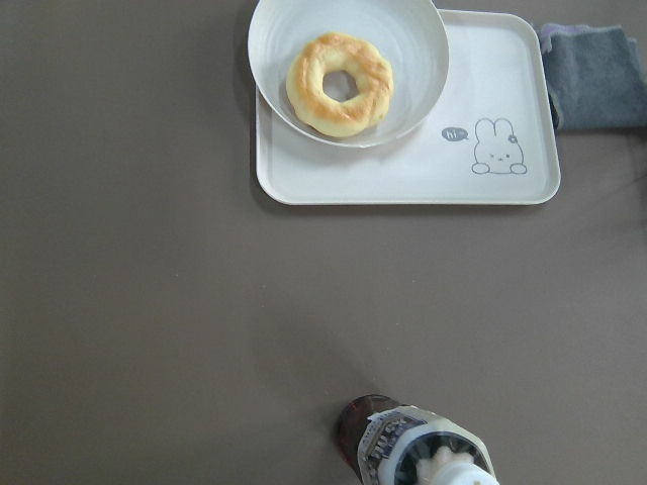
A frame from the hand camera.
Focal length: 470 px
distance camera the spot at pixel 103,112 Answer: That's 44.2 centimeters.
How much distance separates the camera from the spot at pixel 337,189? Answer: Maybe 45.5 centimeters.
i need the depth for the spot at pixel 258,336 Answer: The camera is 41.8 centimeters from the spot at pixel 258,336.
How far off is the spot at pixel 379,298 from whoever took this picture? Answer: Looks like 44.0 centimeters.
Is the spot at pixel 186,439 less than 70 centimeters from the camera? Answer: yes
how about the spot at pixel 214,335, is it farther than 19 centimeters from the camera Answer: yes
